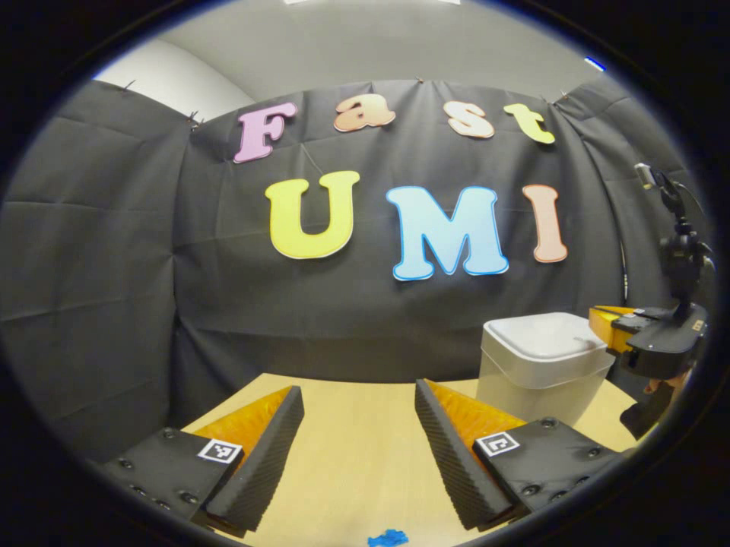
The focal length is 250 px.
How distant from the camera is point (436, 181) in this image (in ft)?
2.437

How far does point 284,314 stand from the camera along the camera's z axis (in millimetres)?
802

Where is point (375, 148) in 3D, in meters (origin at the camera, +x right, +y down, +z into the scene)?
(0.043, -0.515, 0.775)

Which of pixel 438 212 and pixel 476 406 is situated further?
pixel 438 212

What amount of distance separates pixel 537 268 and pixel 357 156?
2.579 feet

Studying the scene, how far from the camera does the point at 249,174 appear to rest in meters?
0.830

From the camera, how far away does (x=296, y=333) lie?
797mm

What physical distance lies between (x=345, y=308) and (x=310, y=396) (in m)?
0.361

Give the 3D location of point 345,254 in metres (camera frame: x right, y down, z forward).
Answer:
(-0.062, -0.069, 0.781)

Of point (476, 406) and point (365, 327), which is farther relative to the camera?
point (365, 327)

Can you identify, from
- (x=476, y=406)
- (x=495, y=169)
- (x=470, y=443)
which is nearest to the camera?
(x=470, y=443)

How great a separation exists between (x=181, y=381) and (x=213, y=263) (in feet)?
2.223

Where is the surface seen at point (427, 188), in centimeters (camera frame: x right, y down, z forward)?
(21.1, -32.3, 74.6)

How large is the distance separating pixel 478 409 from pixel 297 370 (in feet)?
2.740

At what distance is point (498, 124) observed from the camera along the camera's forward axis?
71.6 cm

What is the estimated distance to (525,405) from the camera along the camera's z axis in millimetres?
264

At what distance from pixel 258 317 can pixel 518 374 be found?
0.817 metres

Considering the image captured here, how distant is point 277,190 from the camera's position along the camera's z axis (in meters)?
0.803

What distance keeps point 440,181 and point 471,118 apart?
1.326ft

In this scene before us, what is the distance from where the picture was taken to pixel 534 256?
0.701m

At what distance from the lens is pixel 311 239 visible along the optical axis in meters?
0.790

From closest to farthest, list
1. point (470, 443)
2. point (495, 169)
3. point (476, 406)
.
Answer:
point (470, 443) → point (476, 406) → point (495, 169)
